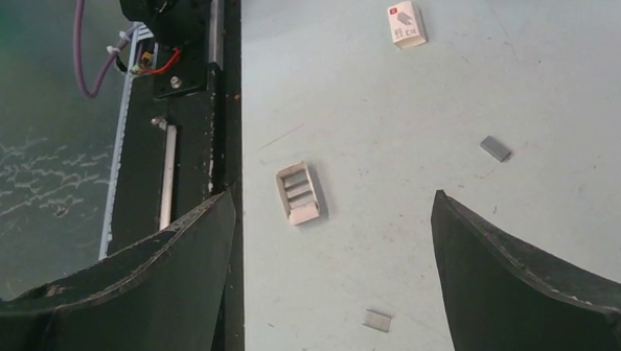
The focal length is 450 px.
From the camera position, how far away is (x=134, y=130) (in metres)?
0.556

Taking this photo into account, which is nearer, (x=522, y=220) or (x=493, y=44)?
(x=522, y=220)

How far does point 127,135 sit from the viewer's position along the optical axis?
0.557 m

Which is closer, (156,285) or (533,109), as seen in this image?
(156,285)

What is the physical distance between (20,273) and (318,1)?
0.469 metres

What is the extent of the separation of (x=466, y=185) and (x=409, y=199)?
55 mm

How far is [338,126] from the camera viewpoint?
1.587 ft

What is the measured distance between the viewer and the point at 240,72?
0.571m

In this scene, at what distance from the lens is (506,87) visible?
44.9 cm

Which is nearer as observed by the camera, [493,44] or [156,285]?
[156,285]

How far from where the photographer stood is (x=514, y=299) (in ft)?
0.266

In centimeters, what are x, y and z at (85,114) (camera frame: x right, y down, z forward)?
(-29.0, -7.9, 59.3)

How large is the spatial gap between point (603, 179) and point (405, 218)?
0.179 m

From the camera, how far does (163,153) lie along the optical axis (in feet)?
1.734

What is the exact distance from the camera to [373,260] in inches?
16.24

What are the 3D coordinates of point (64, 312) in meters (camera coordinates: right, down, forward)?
(-0.032, 0.018, 0.061)

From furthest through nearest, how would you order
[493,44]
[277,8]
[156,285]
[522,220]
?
[277,8] > [493,44] > [522,220] > [156,285]

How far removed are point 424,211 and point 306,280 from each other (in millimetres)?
127

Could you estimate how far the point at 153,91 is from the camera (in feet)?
1.885

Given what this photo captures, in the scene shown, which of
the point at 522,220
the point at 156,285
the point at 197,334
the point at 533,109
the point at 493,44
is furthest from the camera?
the point at 493,44

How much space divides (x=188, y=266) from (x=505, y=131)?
1.296 feet

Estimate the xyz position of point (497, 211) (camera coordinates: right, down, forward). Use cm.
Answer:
(16.8, 3.2, 39.9)

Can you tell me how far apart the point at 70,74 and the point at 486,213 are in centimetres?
57.4
